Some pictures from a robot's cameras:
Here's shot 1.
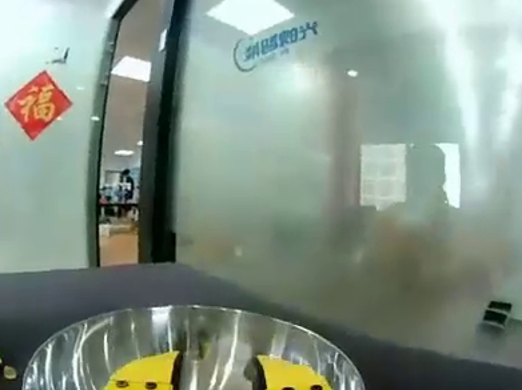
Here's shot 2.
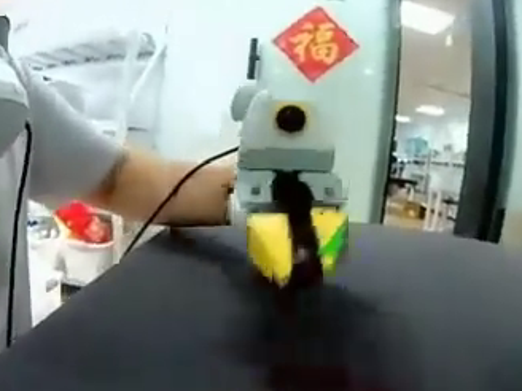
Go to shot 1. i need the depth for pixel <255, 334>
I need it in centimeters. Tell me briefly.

20.0 centimeters.

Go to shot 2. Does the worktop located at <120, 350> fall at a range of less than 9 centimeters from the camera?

No.

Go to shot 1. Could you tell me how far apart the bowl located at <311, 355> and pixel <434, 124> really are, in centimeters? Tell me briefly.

Best guess: 37.7 centimeters.

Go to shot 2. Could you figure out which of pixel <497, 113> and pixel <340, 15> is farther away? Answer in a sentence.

The more distant is pixel <340, 15>.

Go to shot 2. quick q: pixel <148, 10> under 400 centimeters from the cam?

Yes.

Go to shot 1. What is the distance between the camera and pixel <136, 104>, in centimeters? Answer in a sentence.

I'd say 159.8 centimeters.

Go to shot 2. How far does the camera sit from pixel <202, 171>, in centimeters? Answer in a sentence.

It's roughly 40.8 centimeters from the lens.

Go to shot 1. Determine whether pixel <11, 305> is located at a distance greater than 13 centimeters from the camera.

Yes.

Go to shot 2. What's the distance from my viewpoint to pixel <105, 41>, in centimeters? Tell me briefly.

Around 181.7 centimeters.

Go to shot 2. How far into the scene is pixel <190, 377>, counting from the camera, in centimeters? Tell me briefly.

Maybe 15.7 centimeters.

